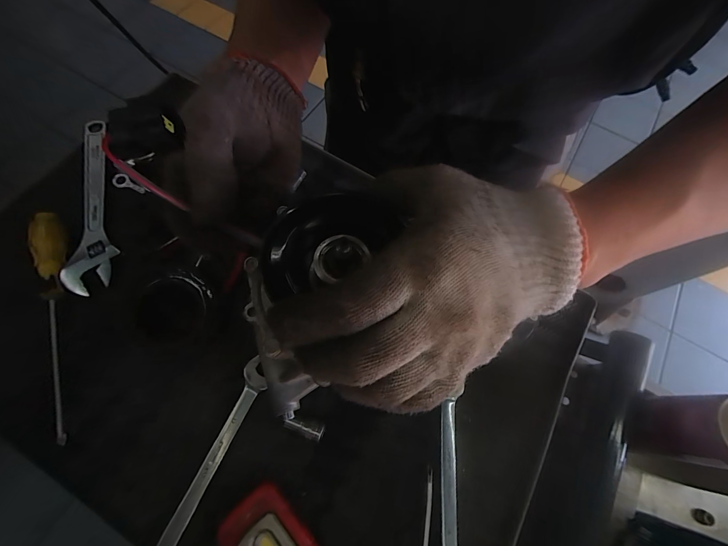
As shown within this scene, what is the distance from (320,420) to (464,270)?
0.242 metres

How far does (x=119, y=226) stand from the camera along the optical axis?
38.9 cm

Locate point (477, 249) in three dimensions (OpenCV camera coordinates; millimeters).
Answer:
(53, -11, 149)

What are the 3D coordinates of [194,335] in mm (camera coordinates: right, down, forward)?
(-179, 67, 343)

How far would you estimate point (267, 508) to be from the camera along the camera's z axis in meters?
0.274

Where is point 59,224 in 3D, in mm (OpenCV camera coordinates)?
(-359, -58, 381)

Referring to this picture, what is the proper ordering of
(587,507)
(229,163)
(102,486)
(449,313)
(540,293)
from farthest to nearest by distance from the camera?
(587,507) → (102,486) → (229,163) → (540,293) → (449,313)

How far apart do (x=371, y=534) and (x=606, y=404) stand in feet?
0.988

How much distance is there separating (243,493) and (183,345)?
0.507 ft

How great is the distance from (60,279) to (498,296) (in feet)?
1.434

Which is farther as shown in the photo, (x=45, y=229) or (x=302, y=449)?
(x=45, y=229)

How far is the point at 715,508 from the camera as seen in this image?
0.397 m

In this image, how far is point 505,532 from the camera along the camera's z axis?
11.79 inches

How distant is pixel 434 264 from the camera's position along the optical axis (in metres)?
0.140

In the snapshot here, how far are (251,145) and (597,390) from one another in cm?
46.2

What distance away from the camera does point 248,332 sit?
0.386m

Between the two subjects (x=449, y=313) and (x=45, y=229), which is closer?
(x=449, y=313)

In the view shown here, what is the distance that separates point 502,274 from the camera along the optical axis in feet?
0.503

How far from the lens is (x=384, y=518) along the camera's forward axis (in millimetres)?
299

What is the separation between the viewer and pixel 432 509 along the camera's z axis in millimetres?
294

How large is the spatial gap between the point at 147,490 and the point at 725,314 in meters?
2.030

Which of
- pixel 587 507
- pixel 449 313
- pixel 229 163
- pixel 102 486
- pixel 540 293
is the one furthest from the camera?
pixel 587 507

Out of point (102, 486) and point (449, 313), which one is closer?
point (449, 313)
